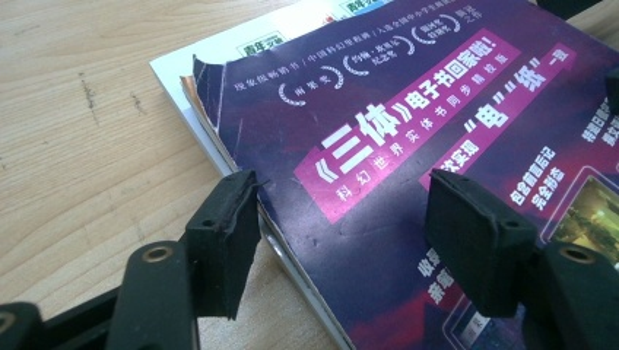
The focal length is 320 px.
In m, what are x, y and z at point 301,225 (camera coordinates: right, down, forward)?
(-0.002, 0.014, 0.090)

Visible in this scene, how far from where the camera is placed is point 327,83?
12.5cm

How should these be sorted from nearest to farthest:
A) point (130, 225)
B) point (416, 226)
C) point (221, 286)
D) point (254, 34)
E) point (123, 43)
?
point (221, 286), point (416, 226), point (130, 225), point (254, 34), point (123, 43)

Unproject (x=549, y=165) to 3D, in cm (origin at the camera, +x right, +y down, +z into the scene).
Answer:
(8.0, -0.3, 10.5)

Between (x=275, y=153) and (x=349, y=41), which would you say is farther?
(x=349, y=41)

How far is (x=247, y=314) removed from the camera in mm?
117

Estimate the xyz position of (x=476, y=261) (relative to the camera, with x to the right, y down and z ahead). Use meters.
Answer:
(0.038, 0.020, 0.072)

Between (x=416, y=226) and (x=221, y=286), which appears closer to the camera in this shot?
(x=221, y=286)

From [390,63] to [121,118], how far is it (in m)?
0.13

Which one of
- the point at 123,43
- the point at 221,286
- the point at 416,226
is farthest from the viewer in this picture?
the point at 123,43

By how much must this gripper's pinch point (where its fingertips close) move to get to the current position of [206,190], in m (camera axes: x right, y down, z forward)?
(-0.056, -0.001, 0.028)

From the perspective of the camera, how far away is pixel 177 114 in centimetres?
16.2

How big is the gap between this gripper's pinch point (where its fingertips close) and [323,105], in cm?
3.3

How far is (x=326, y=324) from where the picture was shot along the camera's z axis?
88mm

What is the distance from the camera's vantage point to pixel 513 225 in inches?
2.60

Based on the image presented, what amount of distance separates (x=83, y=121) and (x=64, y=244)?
0.212 feet

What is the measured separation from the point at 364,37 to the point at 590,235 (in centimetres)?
11.6

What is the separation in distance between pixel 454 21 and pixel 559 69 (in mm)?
54

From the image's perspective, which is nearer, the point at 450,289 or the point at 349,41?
the point at 450,289

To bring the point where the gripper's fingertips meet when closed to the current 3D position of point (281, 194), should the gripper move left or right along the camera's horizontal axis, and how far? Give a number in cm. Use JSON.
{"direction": "left", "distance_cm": 1.8}

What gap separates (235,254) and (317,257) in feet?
0.07

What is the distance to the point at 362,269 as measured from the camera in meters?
0.09

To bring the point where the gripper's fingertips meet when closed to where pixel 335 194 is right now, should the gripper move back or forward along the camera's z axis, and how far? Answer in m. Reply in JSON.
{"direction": "back", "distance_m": 0.018}

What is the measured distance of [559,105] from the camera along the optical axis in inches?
4.95

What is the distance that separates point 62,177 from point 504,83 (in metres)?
0.20

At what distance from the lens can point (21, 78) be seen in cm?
17.2

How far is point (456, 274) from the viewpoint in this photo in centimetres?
7.9
